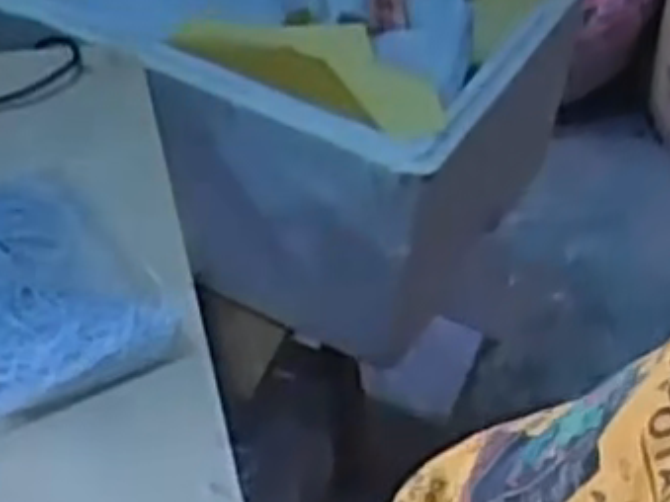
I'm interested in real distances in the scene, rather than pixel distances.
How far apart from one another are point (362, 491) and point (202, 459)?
0.968 m

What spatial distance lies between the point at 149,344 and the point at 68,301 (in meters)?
0.072

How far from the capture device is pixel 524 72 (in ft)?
4.008

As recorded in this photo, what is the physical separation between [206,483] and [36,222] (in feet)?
0.862

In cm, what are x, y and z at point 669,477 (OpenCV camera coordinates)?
(7.6, 5.2, 30.3)

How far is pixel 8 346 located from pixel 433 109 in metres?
0.474

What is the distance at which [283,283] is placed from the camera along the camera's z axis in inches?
46.14

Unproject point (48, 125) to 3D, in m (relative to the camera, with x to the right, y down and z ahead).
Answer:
(-0.226, -0.099, 1.025)

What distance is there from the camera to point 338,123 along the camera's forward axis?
3.506 feet

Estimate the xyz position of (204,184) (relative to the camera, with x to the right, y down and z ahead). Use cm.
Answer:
(-11.0, -5.6, 110.6)

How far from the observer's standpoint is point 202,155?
1092 millimetres

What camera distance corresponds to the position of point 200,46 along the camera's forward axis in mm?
1112

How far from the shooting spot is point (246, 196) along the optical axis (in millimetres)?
1113

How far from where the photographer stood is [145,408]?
2.691 ft

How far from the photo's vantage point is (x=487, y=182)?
1.244 m

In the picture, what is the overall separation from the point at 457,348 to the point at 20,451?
43.34 inches

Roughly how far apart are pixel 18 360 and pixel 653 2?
4.822 feet

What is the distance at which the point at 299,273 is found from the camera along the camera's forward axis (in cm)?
115.9
